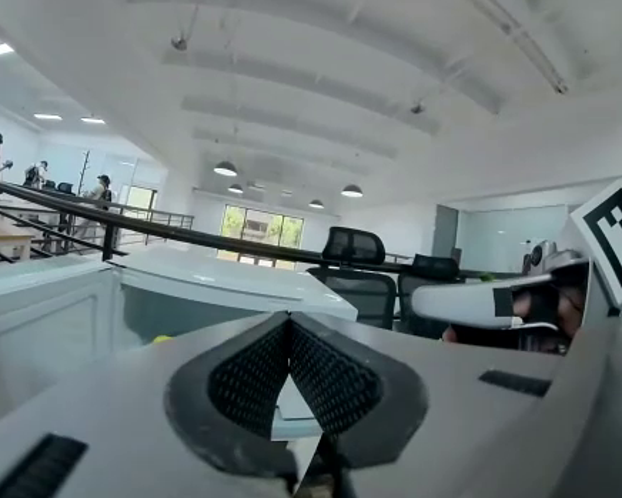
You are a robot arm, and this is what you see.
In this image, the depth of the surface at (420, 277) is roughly 1.50 m.
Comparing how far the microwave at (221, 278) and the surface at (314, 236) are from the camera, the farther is the surface at (314, 236).
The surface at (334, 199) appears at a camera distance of 6.02 m.
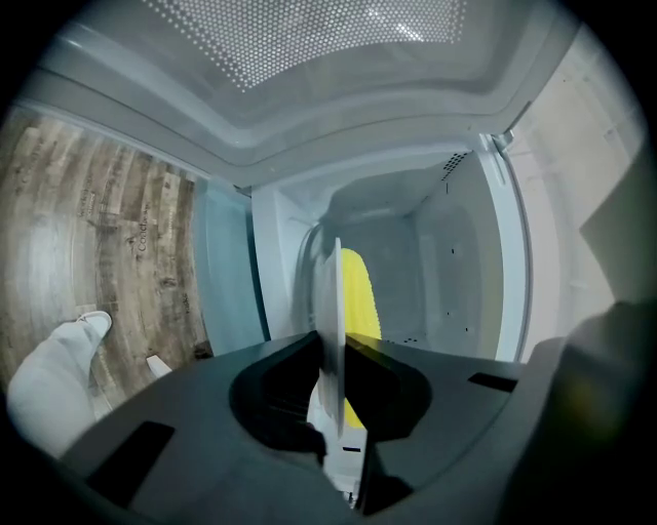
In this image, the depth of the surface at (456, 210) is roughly 0.14 m.
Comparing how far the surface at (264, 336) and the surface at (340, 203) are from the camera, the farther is the surface at (340, 203).
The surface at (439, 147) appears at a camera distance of 0.09 m.
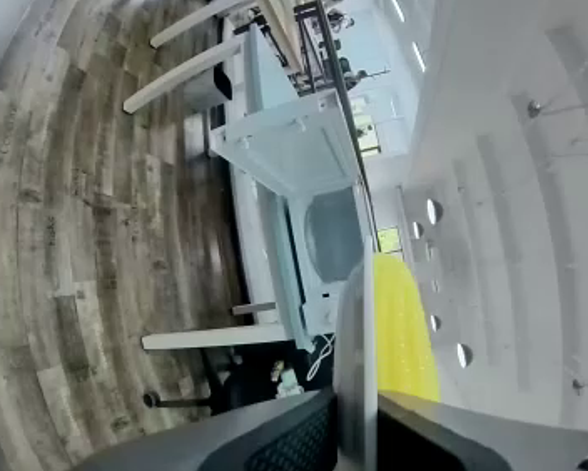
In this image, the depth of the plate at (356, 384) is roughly 0.09 m.
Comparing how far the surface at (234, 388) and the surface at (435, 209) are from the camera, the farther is the surface at (435, 209).
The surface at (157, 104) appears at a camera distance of 1.38 m.
